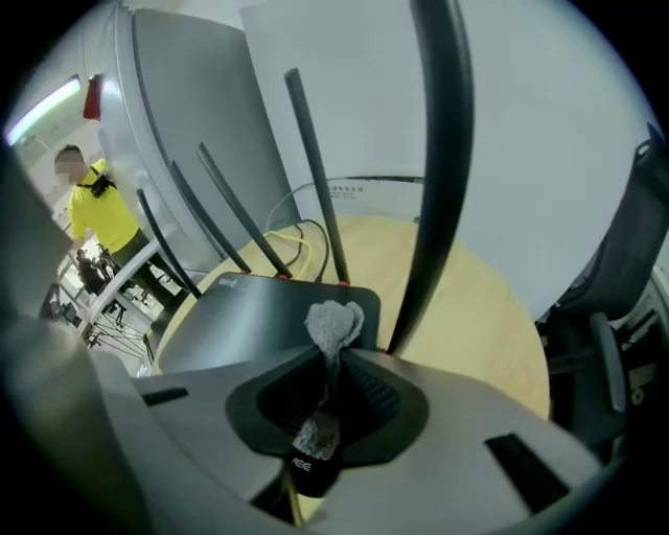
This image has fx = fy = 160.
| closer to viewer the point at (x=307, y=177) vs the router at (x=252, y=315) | the router at (x=252, y=315) |
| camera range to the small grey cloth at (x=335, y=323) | 10.5 centimetres |
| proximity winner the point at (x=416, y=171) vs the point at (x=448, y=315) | the point at (x=448, y=315) |
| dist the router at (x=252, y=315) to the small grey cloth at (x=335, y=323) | 10.6 centimetres |
